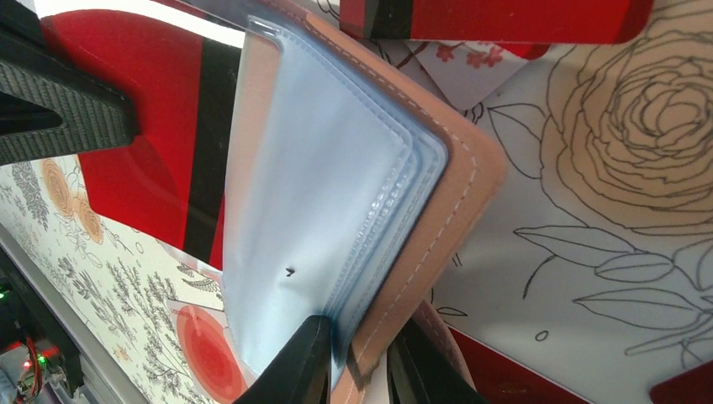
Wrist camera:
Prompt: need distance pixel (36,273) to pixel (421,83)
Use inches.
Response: 15.6 inches

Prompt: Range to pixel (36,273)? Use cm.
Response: 31.8 centimetres

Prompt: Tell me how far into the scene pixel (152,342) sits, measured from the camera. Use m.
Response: 0.207 metres

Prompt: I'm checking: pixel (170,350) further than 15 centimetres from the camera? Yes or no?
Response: yes

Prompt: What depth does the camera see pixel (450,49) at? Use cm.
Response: 6.7 centimetres

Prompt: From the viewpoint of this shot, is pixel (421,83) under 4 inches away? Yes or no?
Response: yes

